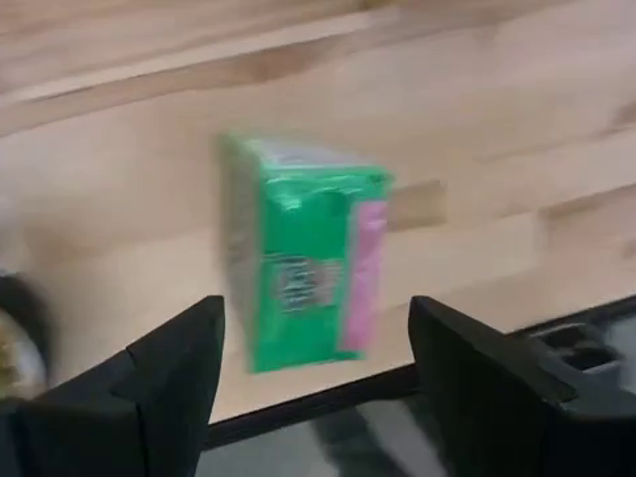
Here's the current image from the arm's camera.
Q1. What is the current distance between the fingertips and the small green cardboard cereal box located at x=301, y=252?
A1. about 3.3 cm

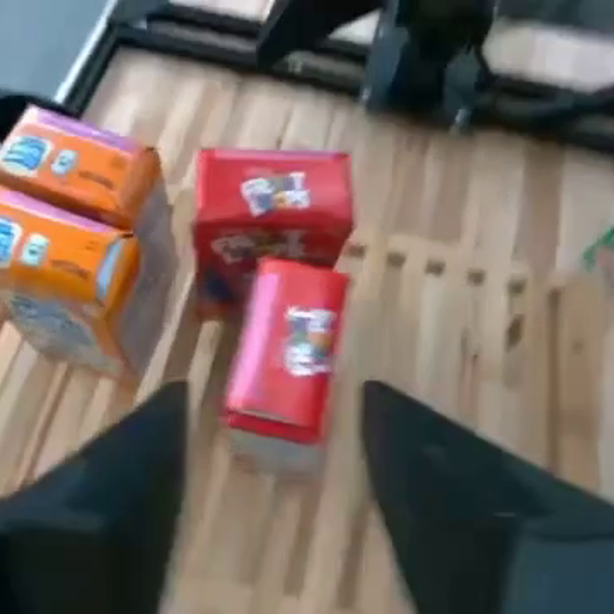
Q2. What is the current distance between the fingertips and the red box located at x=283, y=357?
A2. about 10.0 cm

